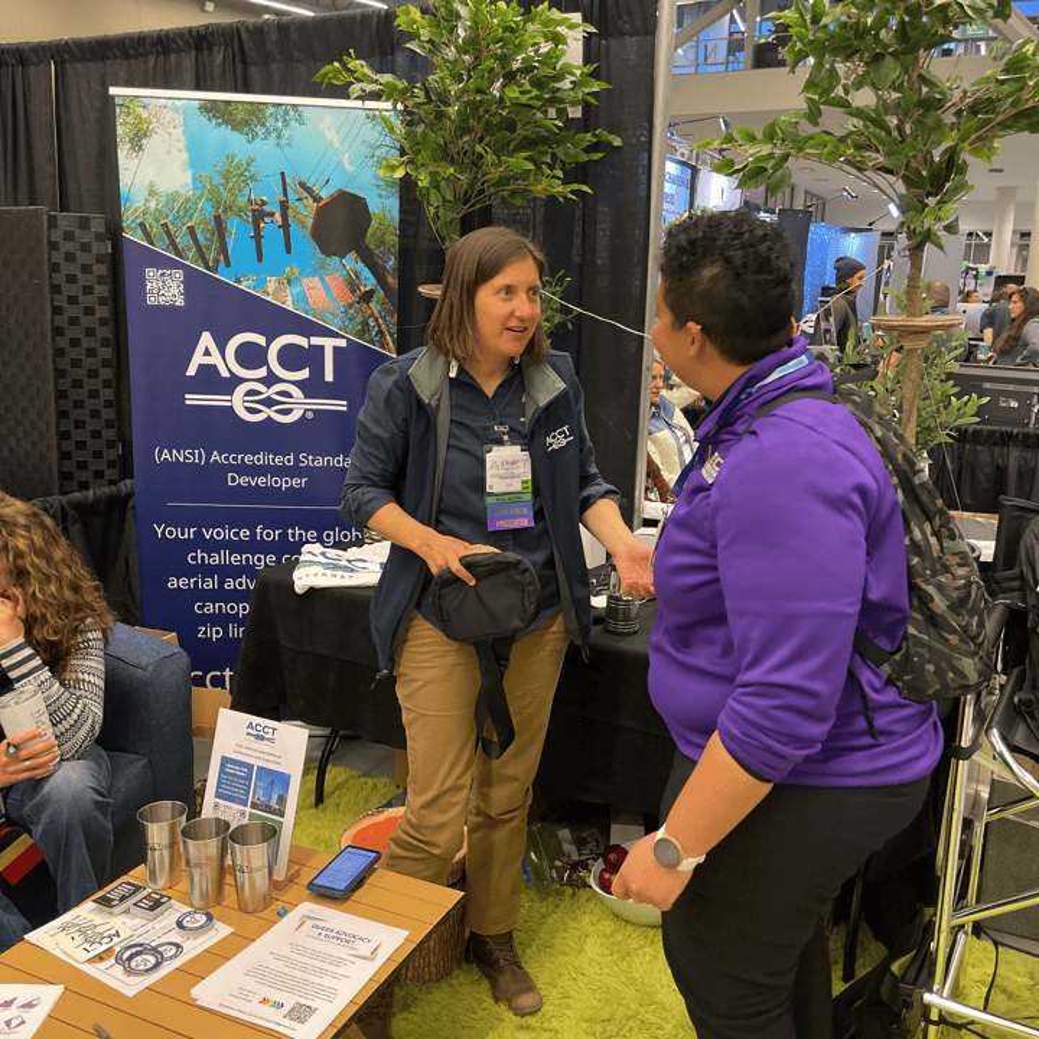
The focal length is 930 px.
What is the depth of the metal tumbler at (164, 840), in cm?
155.1
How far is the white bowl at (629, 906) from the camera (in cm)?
223.6
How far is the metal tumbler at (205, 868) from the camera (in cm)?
150.2
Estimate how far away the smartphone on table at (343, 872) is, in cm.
157.4
